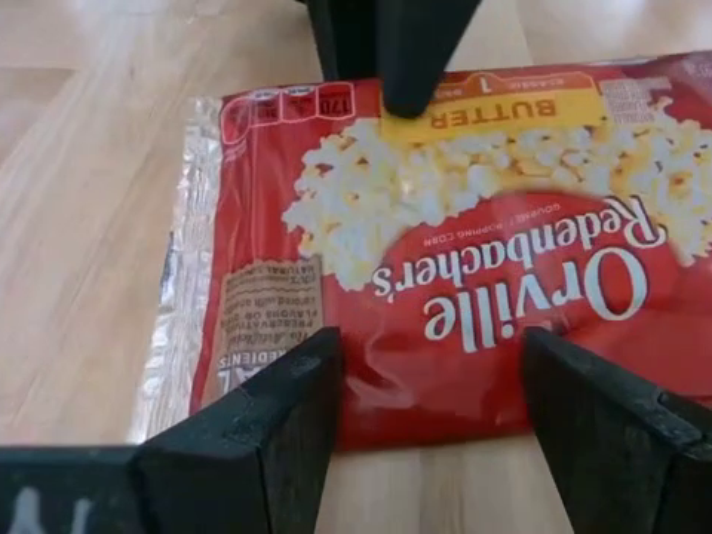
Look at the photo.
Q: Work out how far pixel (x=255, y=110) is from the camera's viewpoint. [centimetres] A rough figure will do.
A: It's about 14 cm away.
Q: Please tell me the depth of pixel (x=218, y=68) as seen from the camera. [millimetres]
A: That's 189 mm.
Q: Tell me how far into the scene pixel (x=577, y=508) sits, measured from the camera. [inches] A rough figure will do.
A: 3 in.
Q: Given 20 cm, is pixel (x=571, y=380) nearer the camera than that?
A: yes
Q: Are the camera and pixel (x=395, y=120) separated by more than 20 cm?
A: no
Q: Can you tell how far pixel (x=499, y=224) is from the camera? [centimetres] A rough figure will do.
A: Maybe 11 cm.
